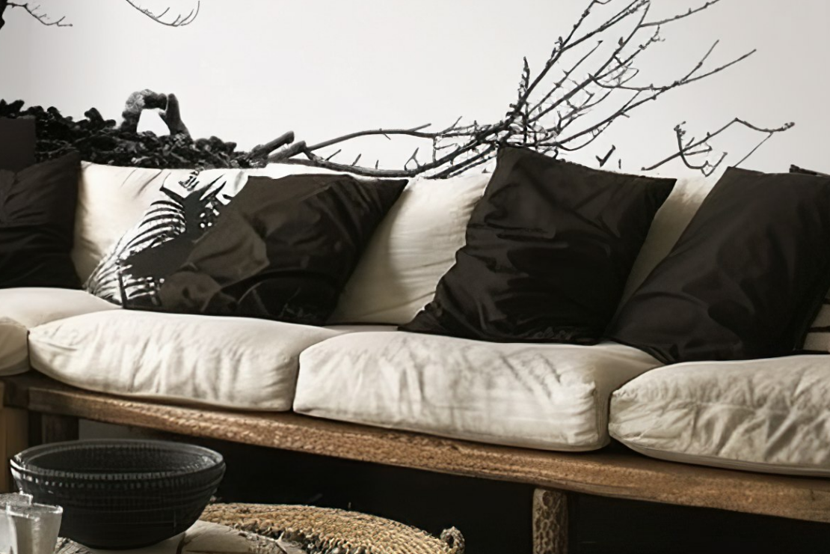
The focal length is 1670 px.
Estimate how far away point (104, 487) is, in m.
2.191
